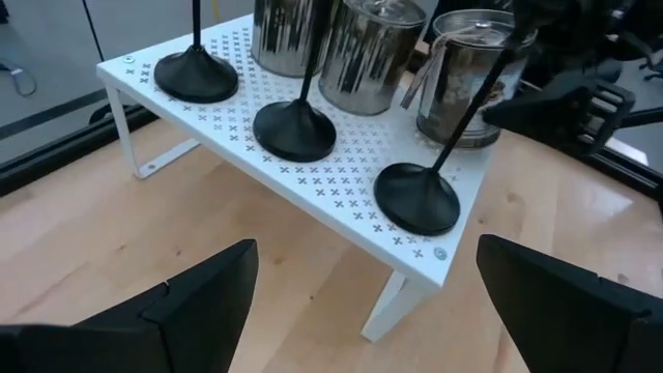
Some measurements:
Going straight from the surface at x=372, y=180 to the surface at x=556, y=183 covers 0.479 metres.
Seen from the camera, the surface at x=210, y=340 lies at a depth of 0.076 metres.
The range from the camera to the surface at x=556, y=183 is 0.582 metres.
